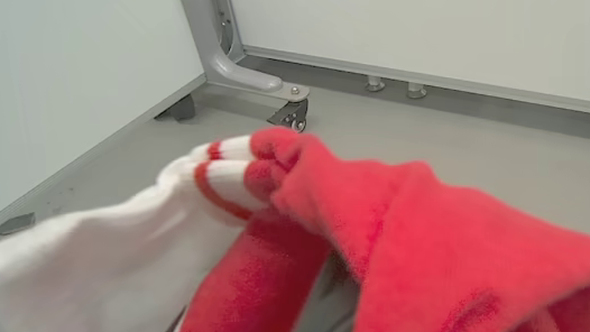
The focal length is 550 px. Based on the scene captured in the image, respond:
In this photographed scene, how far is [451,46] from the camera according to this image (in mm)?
872

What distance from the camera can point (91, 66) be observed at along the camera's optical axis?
33.75 inches

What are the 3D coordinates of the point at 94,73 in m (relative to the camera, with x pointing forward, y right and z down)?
(0.863, -0.296, -0.138)

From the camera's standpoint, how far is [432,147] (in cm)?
89.2

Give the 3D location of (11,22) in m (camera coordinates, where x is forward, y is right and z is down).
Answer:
(0.747, -0.359, -0.183)

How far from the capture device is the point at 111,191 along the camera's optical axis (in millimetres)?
940

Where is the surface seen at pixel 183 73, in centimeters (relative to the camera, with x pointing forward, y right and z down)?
(100.2, -19.4, -16.3)

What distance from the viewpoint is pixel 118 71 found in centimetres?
89.4

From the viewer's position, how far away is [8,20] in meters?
0.744

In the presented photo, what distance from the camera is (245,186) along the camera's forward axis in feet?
0.396

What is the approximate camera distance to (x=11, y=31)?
0.750 meters

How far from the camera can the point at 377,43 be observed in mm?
948
